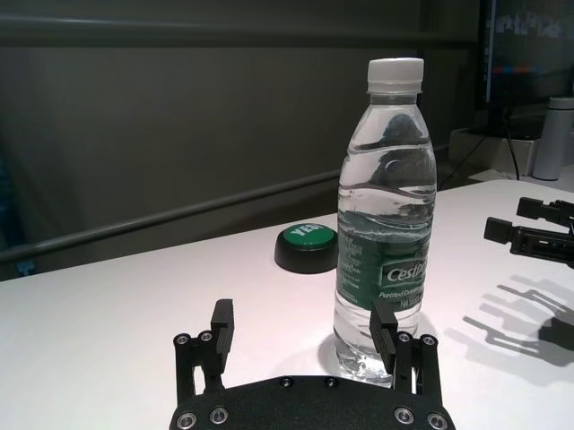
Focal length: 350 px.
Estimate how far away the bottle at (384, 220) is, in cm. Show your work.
Actual size ≈ 6.1 cm
Edge pixels: (337, 218), (432, 222)
Size in pixels = sqrt((432 - 337)^2 + (222 - 218)^2) = 95 px
Distance = focal length * actual size / size in pixels = 350 * 6.1 / 95 = 22.5 cm
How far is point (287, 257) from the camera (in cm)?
42.4
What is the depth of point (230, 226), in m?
1.068
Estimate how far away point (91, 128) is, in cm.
78.3
